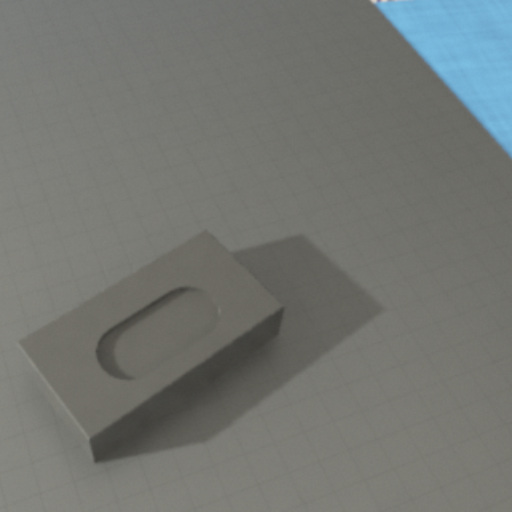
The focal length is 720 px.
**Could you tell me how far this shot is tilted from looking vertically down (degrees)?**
38°

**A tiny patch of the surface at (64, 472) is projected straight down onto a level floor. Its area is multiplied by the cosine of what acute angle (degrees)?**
0°

